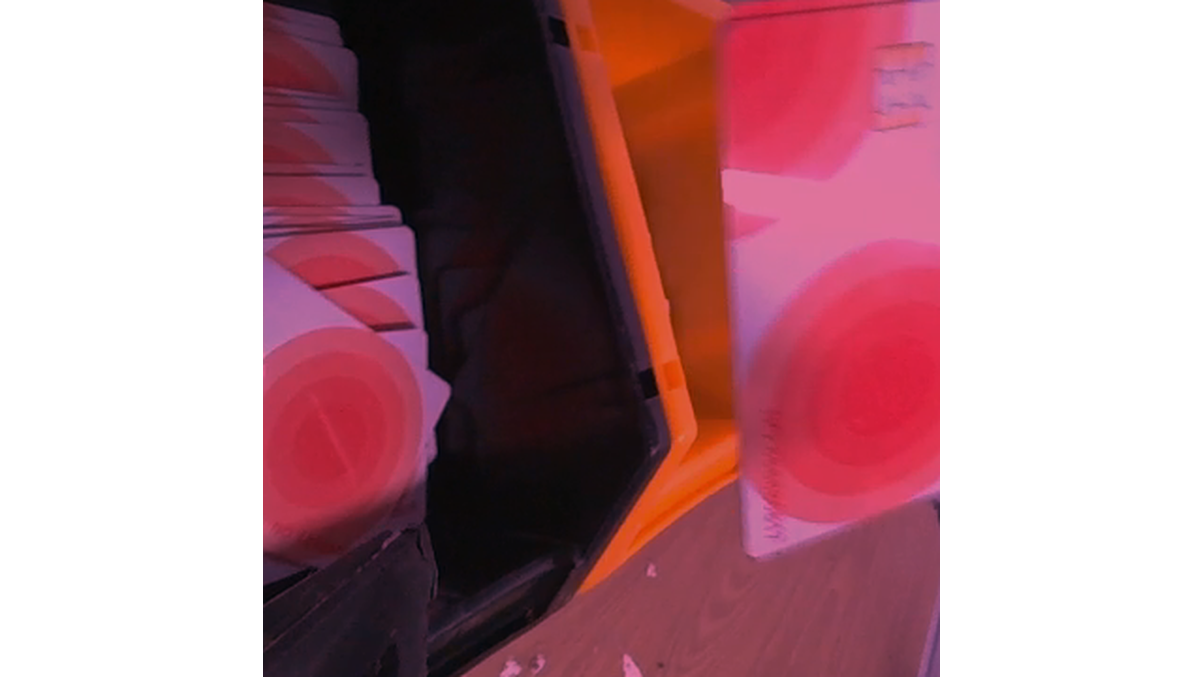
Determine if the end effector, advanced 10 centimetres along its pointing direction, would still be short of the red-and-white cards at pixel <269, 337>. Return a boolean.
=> False
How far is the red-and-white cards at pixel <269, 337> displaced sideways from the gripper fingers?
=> Left: 9 centimetres.
